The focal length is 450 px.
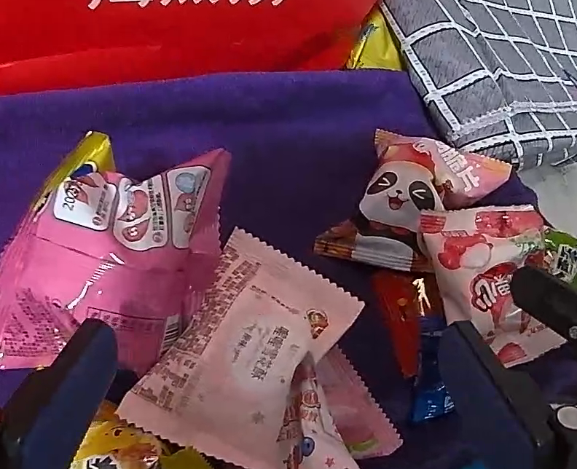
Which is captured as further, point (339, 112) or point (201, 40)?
point (339, 112)

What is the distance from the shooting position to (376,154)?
26.0 cm

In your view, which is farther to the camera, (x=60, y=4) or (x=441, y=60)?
(x=441, y=60)

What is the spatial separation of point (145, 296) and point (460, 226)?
13.3cm

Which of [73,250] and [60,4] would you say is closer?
[73,250]

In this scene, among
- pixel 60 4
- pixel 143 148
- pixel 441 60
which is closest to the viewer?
pixel 60 4

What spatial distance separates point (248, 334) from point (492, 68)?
23.3 cm

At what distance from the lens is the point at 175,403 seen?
0.408ft

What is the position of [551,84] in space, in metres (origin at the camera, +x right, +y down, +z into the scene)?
(0.211, -0.115, 0.296)

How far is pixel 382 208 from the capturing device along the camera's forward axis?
20.4cm

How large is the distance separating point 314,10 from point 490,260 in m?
0.15

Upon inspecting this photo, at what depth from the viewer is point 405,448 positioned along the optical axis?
18.0 centimetres

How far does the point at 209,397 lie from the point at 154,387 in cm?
1.7

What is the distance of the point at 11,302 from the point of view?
0.14 m

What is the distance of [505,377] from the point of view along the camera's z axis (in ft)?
0.27

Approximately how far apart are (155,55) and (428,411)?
8.59 inches

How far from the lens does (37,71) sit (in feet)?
0.59

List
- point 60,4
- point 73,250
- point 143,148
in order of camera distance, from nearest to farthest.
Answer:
1. point 73,250
2. point 60,4
3. point 143,148

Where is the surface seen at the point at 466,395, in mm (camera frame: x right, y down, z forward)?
(40, 37, 91)

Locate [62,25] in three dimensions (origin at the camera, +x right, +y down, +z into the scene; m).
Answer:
(-0.102, -0.092, 0.166)

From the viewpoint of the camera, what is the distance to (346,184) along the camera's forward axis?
0.25 meters

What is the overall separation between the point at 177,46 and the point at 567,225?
307 mm

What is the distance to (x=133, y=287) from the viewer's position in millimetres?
129
